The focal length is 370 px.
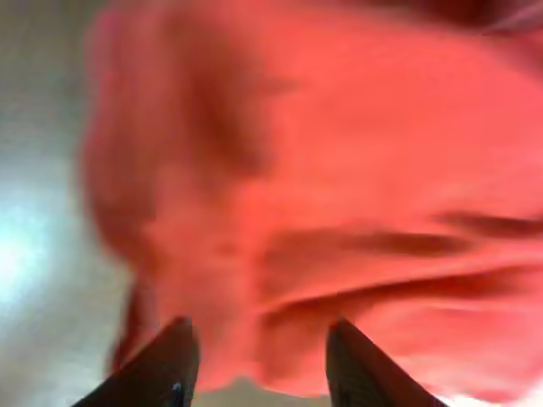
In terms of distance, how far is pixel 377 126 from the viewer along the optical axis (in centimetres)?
17.8

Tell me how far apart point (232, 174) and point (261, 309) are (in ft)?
0.269

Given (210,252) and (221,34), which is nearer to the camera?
(221,34)

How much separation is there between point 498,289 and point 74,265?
0.250 m

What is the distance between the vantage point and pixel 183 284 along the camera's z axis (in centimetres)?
21.3

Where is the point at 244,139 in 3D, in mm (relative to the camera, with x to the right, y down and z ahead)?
(-13, -32, 182)

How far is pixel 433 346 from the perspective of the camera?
20.9cm

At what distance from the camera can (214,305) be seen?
21.5cm

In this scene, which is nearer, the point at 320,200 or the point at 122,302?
the point at 320,200

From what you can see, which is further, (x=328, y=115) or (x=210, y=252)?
(x=210, y=252)

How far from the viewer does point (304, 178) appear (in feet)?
0.624

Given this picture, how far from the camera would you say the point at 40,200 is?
21.6 centimetres

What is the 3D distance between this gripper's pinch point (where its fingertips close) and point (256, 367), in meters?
0.144

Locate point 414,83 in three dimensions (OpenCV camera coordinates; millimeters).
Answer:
(65, -55, 168)

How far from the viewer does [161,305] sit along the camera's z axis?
0.219 m

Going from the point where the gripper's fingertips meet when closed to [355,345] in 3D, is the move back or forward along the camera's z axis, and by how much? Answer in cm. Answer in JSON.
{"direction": "back", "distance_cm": 1.9}

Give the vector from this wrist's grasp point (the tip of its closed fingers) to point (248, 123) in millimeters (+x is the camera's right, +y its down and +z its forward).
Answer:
(-9, -73, 84)

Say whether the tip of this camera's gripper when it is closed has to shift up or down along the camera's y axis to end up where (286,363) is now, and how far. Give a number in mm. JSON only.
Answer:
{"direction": "down", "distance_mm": 61}

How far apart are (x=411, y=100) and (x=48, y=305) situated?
0.846ft

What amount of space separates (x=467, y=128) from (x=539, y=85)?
3.2 cm

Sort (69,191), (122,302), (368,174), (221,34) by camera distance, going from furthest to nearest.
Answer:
(122,302) > (69,191) > (368,174) > (221,34)

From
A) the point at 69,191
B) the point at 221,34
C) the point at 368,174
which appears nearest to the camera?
the point at 221,34

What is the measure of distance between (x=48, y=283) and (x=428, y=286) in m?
0.236

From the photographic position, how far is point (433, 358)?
21.1cm

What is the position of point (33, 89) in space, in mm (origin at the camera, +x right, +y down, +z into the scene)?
(-128, -61, 193)

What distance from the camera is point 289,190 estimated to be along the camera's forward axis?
0.193 meters

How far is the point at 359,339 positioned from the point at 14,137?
218 mm
